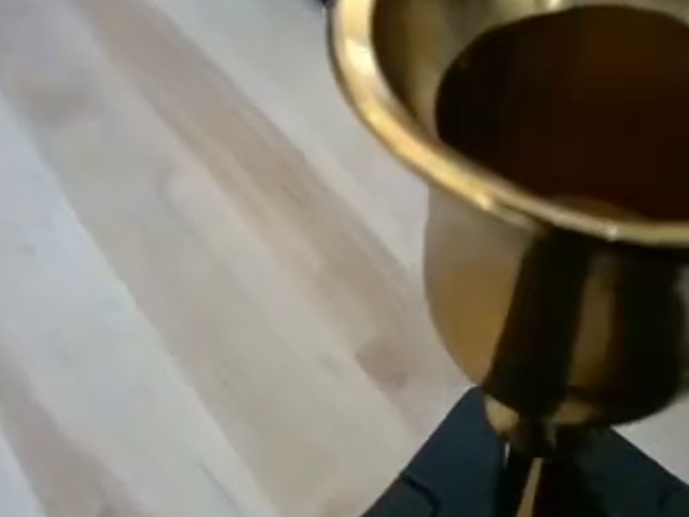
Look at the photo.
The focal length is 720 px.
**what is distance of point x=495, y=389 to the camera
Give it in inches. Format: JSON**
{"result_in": 3.0}

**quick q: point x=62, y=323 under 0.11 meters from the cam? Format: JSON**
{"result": false}

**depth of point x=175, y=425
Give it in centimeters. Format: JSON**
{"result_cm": 19.9}

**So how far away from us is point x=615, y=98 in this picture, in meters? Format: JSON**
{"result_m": 0.088}

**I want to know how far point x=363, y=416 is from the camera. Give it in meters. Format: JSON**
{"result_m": 0.201}

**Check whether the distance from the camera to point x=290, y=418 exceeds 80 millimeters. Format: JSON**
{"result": true}

